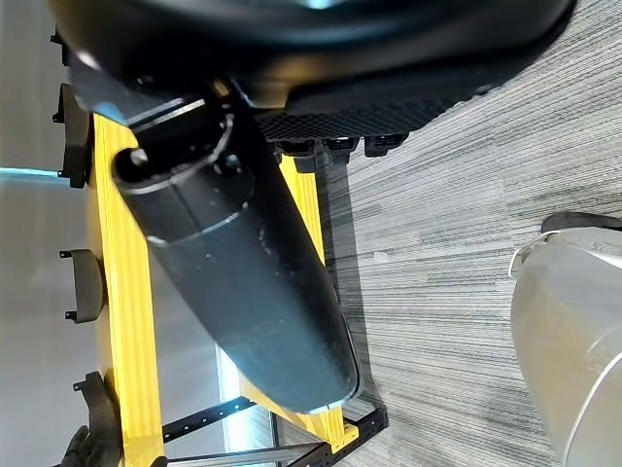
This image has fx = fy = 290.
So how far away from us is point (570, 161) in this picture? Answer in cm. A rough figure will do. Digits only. 50
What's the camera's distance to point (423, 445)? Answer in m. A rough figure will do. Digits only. 0.71
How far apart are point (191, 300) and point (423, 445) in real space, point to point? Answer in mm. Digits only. 860
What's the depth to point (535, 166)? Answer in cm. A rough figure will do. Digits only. 54
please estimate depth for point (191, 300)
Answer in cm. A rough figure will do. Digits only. 7
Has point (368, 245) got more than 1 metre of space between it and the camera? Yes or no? no
